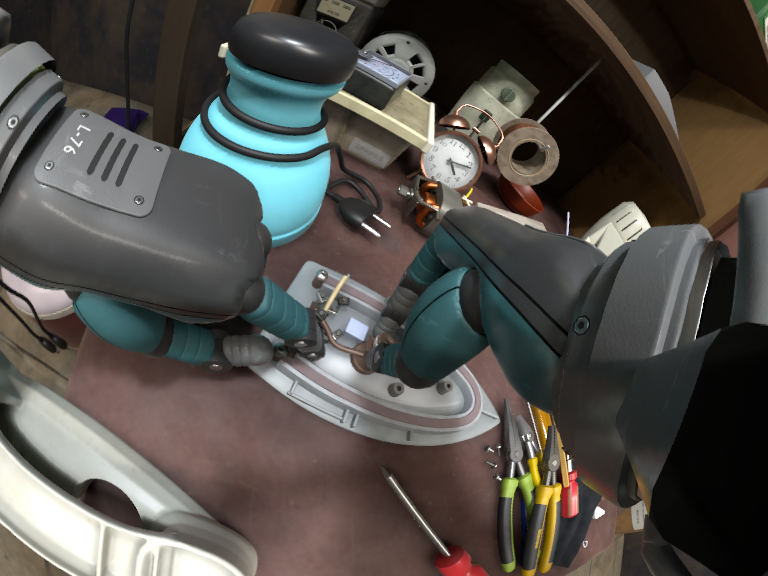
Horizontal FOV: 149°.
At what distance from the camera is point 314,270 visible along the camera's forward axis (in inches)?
8.15

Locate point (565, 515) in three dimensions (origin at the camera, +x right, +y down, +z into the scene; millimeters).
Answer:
(186, 233, 196)

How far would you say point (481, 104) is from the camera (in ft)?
1.258

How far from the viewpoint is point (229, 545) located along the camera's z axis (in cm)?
7.8

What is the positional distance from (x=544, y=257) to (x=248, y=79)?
152 millimetres

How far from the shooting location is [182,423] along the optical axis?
0.119 m

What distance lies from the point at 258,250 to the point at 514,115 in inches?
18.37

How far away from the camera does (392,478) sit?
0.487 ft

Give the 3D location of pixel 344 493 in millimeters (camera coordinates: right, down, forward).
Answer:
(-23, 121, 143)

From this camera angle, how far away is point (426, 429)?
179 mm

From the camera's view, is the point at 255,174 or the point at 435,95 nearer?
the point at 255,174

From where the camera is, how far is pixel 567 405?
0.047 meters

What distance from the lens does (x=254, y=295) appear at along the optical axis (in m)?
0.091

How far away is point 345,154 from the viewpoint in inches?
12.04

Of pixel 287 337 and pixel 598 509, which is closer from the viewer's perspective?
pixel 287 337

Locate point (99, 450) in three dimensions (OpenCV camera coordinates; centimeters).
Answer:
(-13.5, 7.7, 7.6)

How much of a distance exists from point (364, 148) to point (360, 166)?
2.2 centimetres

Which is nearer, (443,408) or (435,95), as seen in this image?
(443,408)

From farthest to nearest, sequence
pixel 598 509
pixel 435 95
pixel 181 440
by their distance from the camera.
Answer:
1. pixel 435 95
2. pixel 598 509
3. pixel 181 440

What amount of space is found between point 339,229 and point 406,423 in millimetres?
162

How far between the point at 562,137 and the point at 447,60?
358mm

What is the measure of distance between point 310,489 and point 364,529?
0.043 metres

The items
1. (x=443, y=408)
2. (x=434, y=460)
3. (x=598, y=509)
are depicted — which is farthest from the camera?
(x=598, y=509)
